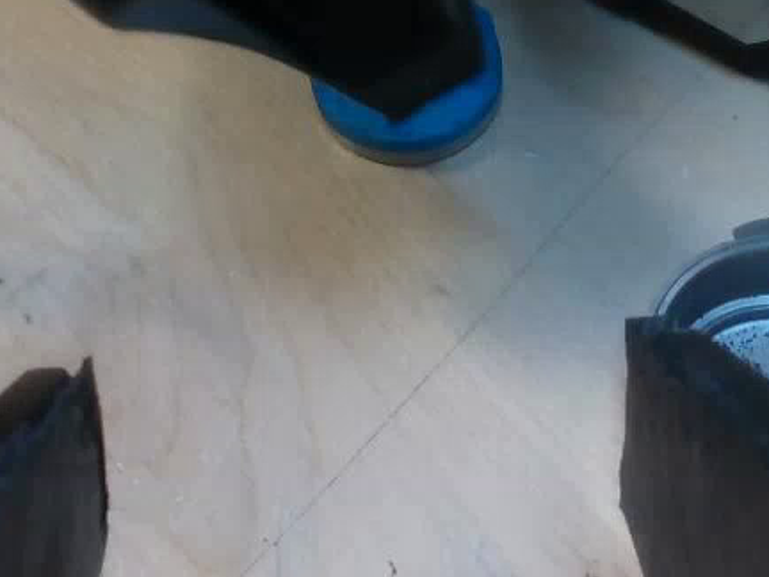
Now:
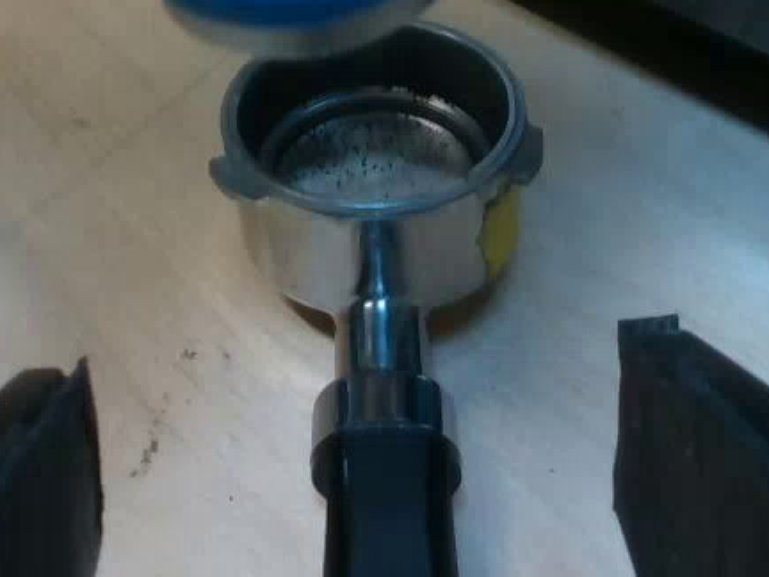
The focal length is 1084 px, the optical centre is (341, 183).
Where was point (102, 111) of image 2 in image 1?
[460, 276]
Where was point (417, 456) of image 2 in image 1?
out of view
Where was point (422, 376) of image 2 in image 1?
out of view
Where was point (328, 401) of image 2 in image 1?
out of view
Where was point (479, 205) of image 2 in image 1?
out of view
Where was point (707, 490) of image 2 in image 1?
on the gripper
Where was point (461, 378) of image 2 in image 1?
out of view
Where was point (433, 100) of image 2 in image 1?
out of view
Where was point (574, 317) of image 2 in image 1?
out of view
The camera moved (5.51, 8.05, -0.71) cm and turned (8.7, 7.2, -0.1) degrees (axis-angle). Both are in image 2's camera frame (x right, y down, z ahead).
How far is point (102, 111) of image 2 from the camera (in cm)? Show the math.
In image 1: (460, 276)
Lens distortion: small
With the camera's turn undone = (460, 276) rotated by (-8.7, -7.2, 0.1) degrees = (324, 445)
Parallax in y = 445 - 111 = 334 px
Pixels from centre = 445 - 183 = 262 px
Depth = (focal length * move down - pixels from centre * move ahead) / parallax = (1084 * 8.05 - 262 * (-0.71)) / 334 = (8726.2 - (-186.02)) / 334 = 8912.22 / 334 = 26.7 cm
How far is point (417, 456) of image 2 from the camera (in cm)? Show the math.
In image 1: out of view, so can't triangulate
Depth by eye ~ 18.0 cm
